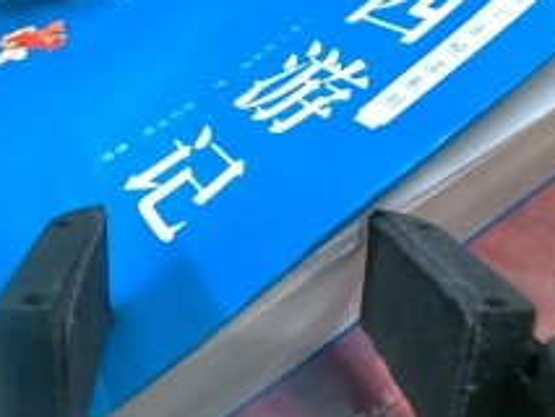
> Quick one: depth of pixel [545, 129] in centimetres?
13.5
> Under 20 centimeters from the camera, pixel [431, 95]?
yep
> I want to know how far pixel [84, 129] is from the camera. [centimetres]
14.0
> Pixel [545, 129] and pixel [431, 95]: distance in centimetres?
2.8
